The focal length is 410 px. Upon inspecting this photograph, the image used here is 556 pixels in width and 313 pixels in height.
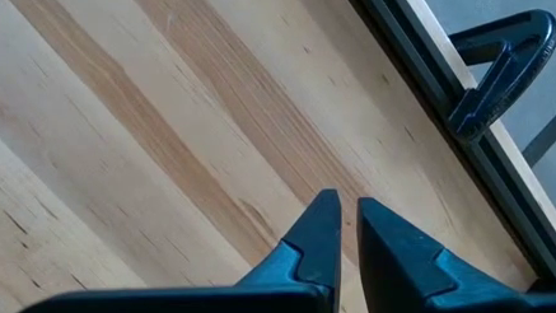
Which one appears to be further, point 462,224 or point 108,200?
point 462,224

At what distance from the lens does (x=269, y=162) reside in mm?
232

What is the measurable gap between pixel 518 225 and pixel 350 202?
0.123 metres

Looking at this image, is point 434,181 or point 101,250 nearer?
point 101,250

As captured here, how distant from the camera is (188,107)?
0.220 m

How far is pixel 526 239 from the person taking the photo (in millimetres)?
272

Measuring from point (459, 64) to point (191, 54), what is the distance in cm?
15.9

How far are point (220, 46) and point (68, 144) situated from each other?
0.089m

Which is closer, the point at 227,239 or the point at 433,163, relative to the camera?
the point at 227,239

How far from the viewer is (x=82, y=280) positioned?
0.699 feet

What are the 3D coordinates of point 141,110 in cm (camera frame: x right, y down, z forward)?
(-6.8, -2.4, 21.5)

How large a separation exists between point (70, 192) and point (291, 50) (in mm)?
134

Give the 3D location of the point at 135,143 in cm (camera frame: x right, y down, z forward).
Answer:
(-7.1, -0.7, 21.5)

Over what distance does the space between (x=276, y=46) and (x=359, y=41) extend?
5.1 centimetres

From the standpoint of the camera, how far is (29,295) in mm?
208

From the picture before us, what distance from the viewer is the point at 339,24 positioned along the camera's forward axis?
0.778 ft

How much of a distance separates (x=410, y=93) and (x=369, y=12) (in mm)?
56

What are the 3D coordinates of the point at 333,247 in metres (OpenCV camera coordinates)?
(0.010, 0.016, 0.074)

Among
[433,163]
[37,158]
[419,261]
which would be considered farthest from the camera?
[433,163]

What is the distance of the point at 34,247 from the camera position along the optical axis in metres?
0.207

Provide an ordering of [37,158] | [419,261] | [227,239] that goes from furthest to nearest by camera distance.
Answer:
[227,239]
[37,158]
[419,261]

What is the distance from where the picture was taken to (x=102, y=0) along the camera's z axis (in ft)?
0.679

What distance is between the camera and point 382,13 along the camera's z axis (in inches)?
9.02
